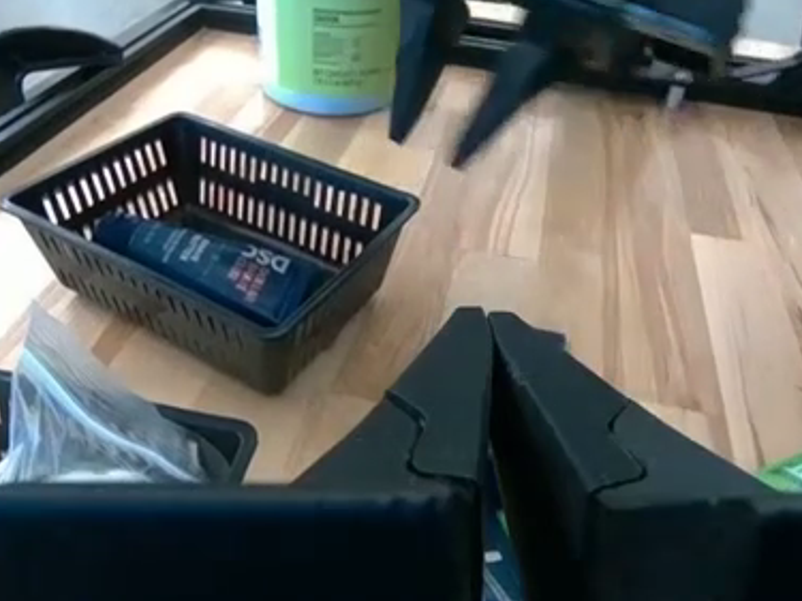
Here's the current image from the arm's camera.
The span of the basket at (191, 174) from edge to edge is 11 cm.
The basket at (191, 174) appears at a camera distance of 38 cm.
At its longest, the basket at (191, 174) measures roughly 15 cm.
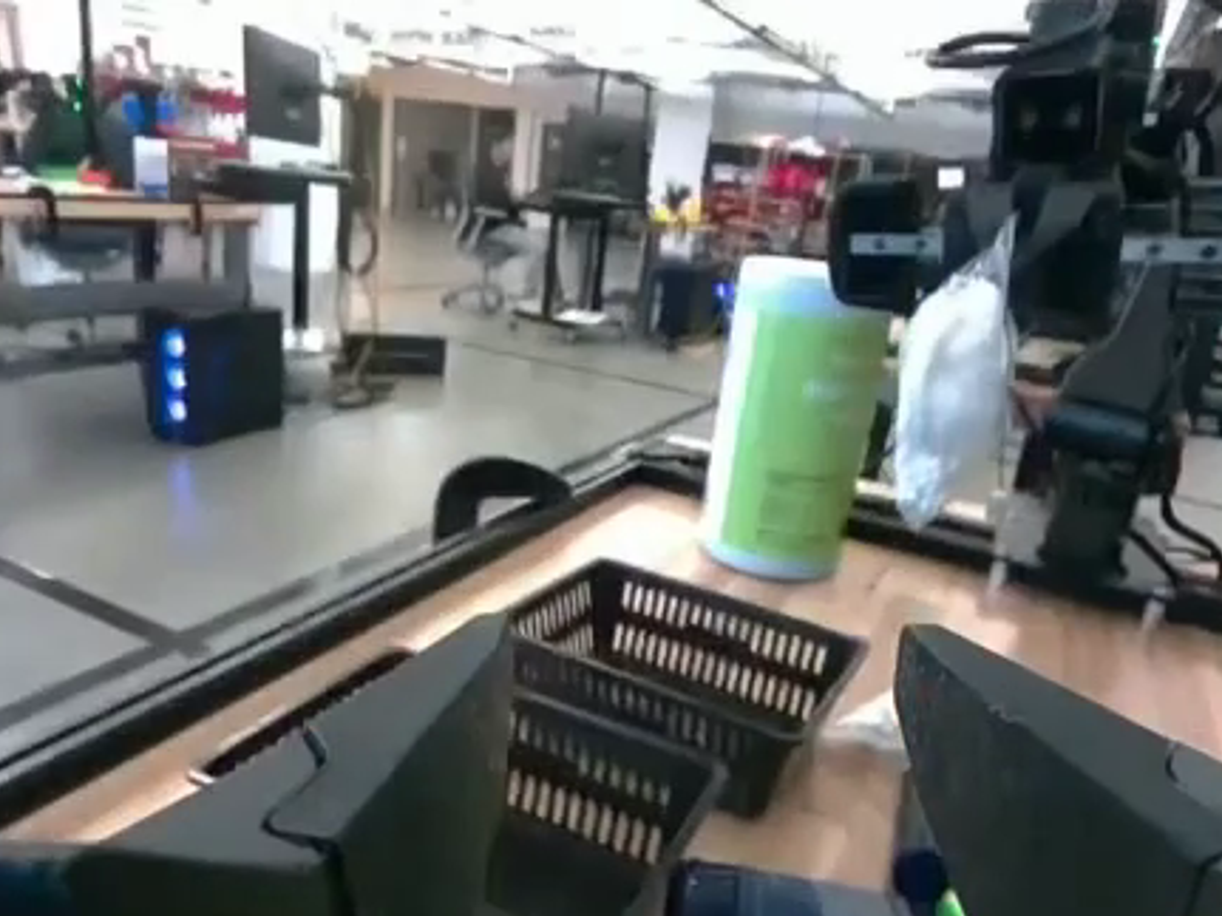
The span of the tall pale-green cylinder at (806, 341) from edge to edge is 10 cm.
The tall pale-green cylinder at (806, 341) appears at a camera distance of 61 cm.
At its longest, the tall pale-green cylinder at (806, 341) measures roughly 22 cm.
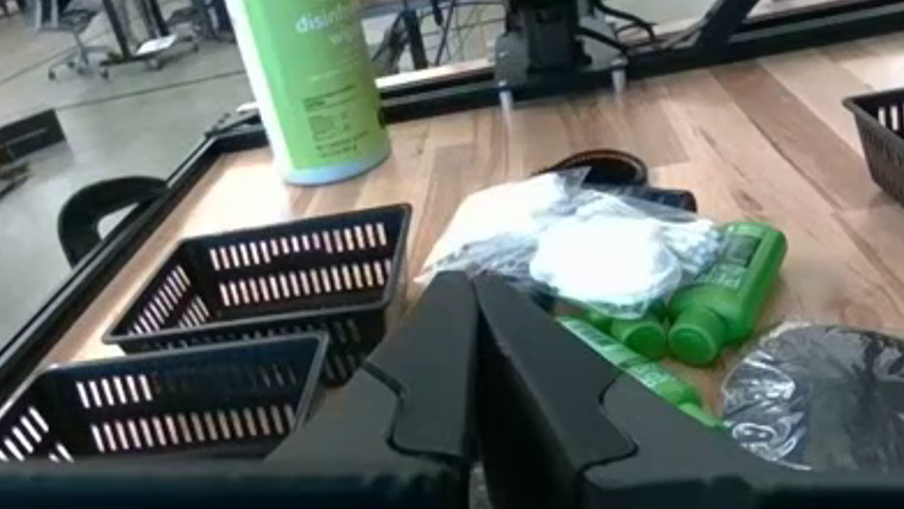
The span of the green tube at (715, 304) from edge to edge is 3 cm.
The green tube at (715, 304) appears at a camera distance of 35 cm.
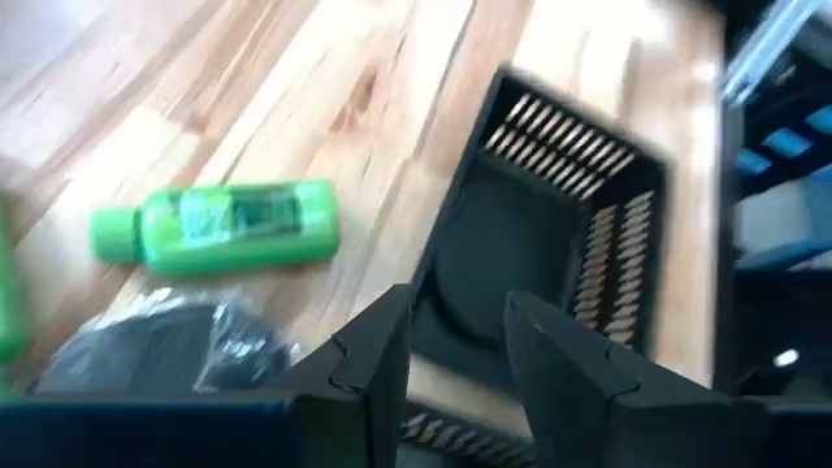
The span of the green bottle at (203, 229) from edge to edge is 4 cm.
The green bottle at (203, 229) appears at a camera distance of 18 cm.
